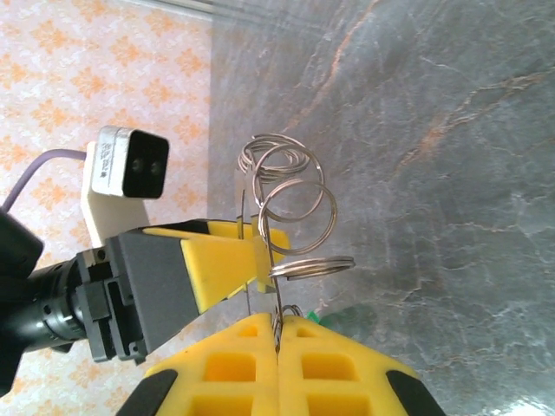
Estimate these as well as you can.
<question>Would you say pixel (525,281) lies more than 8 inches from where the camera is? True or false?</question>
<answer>False.</answer>
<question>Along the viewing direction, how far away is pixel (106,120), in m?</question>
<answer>From where the picture was taken, pixel (106,120) is about 0.655 metres away.</answer>
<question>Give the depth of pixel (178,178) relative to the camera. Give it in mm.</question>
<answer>Pixel (178,178) lies at roughly 715 millimetres from the camera.</answer>
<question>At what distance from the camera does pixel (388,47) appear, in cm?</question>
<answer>Pixel (388,47) has a depth from the camera of 19.9 centimetres.</answer>
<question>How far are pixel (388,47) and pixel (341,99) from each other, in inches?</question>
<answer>Pixel (341,99) lies at a distance from pixel (388,47) of about 2.0 inches.</answer>
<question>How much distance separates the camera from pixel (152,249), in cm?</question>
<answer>Measured from the camera, pixel (152,249) is 15.7 centimetres away.</answer>
